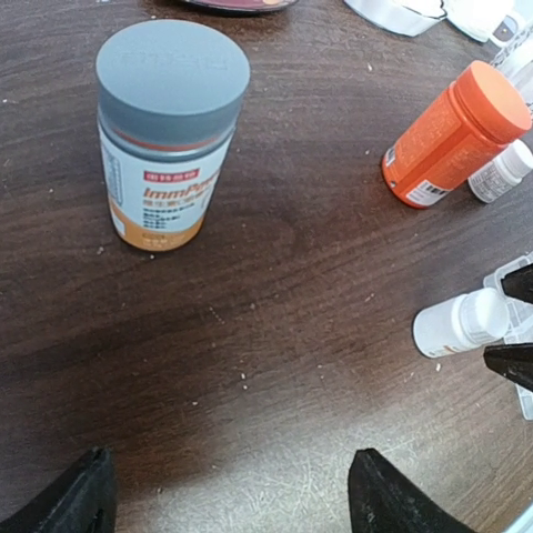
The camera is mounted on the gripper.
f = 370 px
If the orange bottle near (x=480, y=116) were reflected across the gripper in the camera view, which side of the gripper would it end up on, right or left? left
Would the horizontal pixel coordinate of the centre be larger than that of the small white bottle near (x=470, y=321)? no
